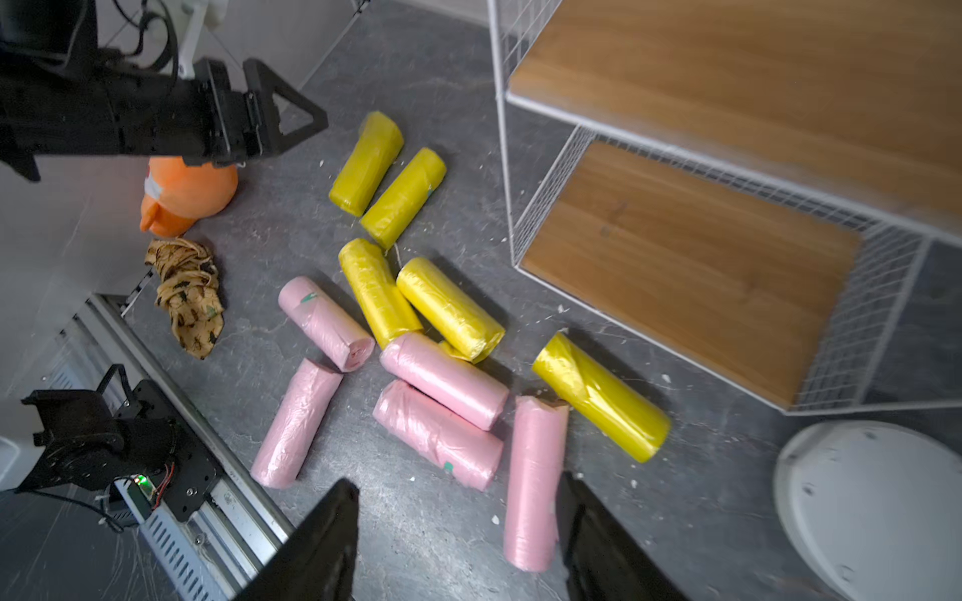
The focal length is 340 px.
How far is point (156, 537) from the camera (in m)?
0.408
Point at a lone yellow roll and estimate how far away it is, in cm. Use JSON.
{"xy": [600, 399], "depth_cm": 32.0}
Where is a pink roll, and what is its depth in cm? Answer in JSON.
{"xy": [535, 478], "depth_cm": 31.6}
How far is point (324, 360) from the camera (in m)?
0.443
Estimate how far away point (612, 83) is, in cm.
18.0
